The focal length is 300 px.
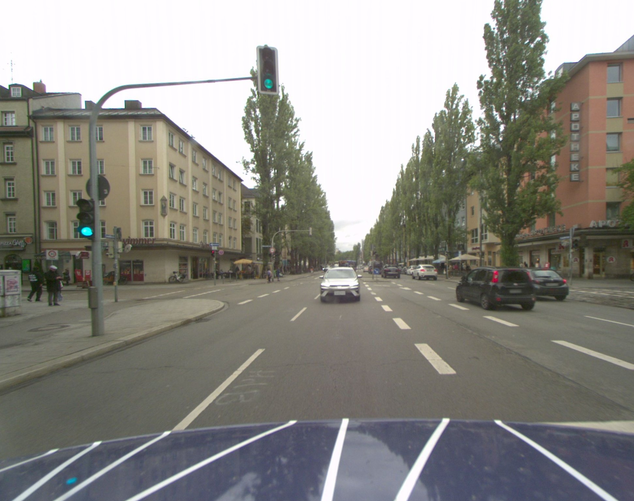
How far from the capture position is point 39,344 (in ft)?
24.1

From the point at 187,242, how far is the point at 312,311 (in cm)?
2643

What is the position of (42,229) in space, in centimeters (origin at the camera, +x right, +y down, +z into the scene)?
(-2585, -185, 3129)

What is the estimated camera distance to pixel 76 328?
932 cm

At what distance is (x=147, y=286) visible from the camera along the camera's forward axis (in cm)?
2792

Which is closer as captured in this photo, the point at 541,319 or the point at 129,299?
the point at 541,319

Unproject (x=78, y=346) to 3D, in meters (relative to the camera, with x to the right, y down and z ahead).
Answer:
(-5.23, 2.15, 7.02)

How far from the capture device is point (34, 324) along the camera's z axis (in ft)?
33.1

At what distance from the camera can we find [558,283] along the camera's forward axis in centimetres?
1102

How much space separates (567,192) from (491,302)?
25.4 meters

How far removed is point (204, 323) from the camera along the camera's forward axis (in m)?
9.78

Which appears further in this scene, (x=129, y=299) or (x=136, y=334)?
(x=129, y=299)

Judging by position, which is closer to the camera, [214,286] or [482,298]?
[482,298]

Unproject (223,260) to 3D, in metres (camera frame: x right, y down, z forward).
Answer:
(-12.73, 1.61, 42.68)

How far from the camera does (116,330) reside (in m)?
8.74

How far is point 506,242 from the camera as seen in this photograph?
2649cm

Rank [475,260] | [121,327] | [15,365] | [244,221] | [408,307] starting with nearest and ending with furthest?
[15,365] < [121,327] < [408,307] < [475,260] < [244,221]

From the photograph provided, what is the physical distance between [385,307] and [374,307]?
50 centimetres

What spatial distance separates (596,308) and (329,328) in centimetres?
1054

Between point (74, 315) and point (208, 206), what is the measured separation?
94.3 feet

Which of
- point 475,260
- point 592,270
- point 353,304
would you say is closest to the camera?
point 353,304

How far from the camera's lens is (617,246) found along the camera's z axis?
74.4 ft

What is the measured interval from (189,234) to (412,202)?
1844 inches
